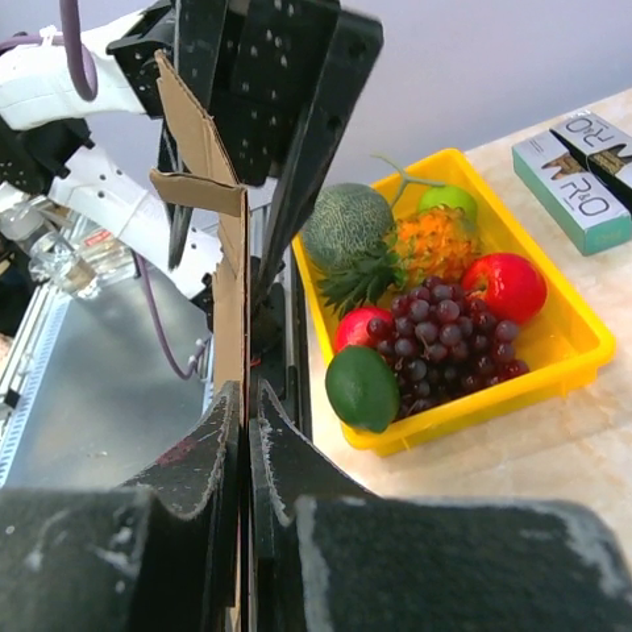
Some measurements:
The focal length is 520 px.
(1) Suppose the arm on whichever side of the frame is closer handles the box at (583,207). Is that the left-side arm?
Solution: no
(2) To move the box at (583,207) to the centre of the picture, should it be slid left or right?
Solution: left
